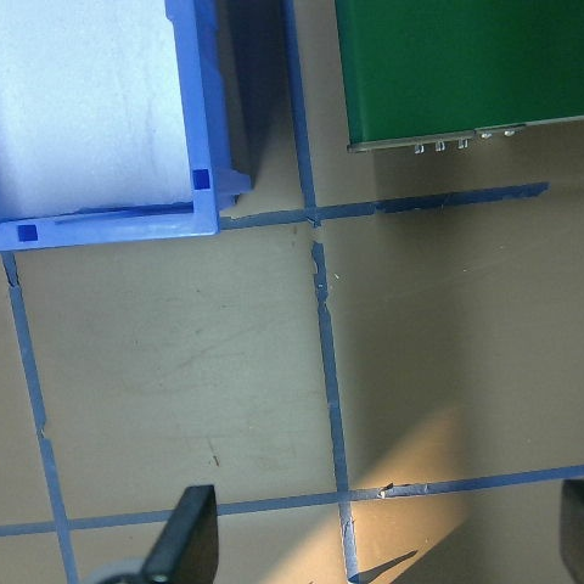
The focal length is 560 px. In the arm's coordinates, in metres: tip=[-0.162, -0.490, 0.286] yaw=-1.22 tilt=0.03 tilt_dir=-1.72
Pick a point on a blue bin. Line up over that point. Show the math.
Blue bin: pixel (71, 231)
Spot straight below the gripper: (349, 319)
Offset right in the picture ≈ -0.149 m
Offset up in the picture ≈ 0.076 m
Picture right, in the arm's axes = (cos(yaw), sin(yaw)) = (cos(-1.22), sin(-1.22)) = (0.344, -0.939)
Picture up, in the arm's axes = (-sin(yaw), cos(yaw)) = (0.939, 0.344)
Move = offset right × picture right + offset up × picture up = -0.149 × (0.344, -0.939) + 0.076 × (0.939, 0.344) = (0.020, 0.166) m
New position = tip + move = (-0.162, -0.490) + (0.020, 0.166) = (-0.142, -0.324) m
Length of the move = √(0.020² + 0.166²) = 0.167 m
Lined up to begin with (within 0.02 m)? 0.167 ≥ 0.02, so no
